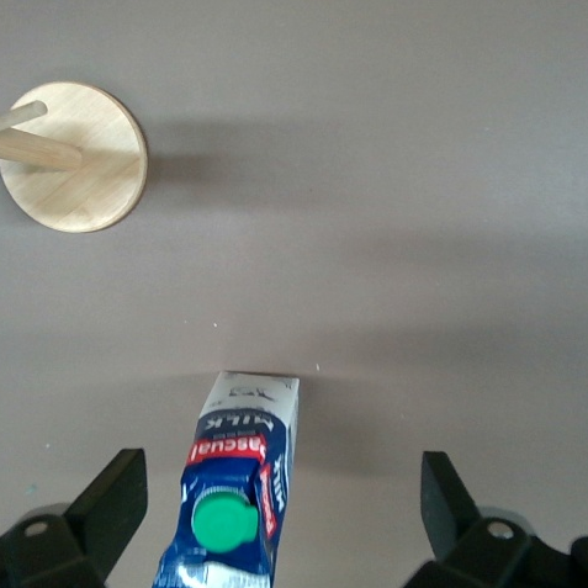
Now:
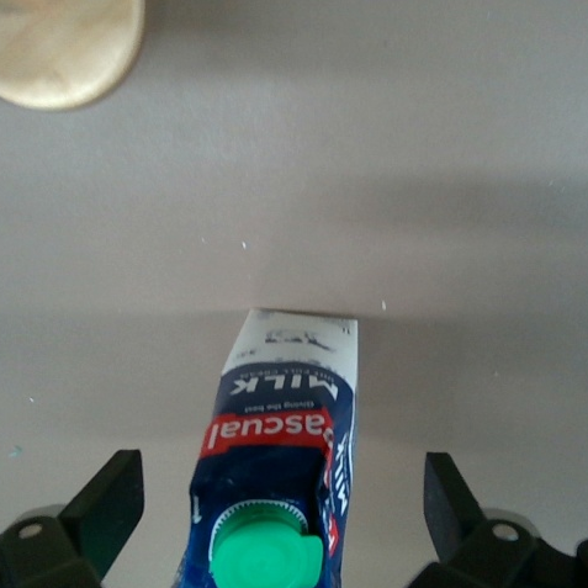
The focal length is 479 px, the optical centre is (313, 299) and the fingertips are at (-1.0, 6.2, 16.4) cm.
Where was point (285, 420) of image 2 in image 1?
[237, 442]
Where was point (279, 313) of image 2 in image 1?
[240, 374]
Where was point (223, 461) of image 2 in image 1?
[200, 466]
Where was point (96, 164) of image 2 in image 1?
[108, 268]
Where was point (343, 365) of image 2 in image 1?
[280, 410]
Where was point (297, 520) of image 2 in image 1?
[243, 499]
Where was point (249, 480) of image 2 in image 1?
[215, 476]
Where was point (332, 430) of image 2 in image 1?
[265, 448]
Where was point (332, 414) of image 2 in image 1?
[267, 439]
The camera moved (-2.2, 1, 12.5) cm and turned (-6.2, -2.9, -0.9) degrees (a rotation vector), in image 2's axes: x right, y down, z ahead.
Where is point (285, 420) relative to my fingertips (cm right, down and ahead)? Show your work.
Same point in image 1: (237, 442)
Lens distortion: small
With the camera's turn undone = (237, 442) rotated by (6.2, 2.9, 0.9) degrees = (262, 385)
Parallax in y = 385 - 420 = -35 px
Pixels from centre = 385 - 299 = 86 px
Depth = (focal length * move down - pixels from centre * move ahead) / parallax = (479 * 1 - 86 * 12.5) / (-35) = (479 - 1075) / (-35) = -596 / (-35) = 17.0 cm
Right of the camera = (x - centre x) * depth / focal length = (285 - 313) * 17.0 / 479 = -1.0 cm
Down from the camera = (y - centre y) * depth / focal length = (420 - 299) * 17.0 / 479 = 4.3 cm
Offset = (right, down, depth) - fingertips = (-1.0, 4.3, 17.0) - (-1.0, 6.2, 16.4) = (0.0, -1.9, 0.6) cm
If I closed now, would that point be between the fingertips? maybe
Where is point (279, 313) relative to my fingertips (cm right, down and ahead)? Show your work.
Same point in image 1: (240, 374)
Lens distortion: small, but the shift is too small to rely on once the turn is undone
Depth: about 32.5 cm
Right of the camera = (x - centre x) * depth / focal length = (279 - 313) * 32.5 / 479 = -2.3 cm
Down from the camera = (y - centre y) * depth / focal length = (313 - 299) * 32.5 / 479 = 0.9 cm
Offset = (right, down, depth) - fingertips = (-2.3, 0.9, 32.5) - (-1.0, 6.2, 16.4) = (-1.3, -5.3, 16.1) cm
If I closed now, would that point be between the fingertips? no
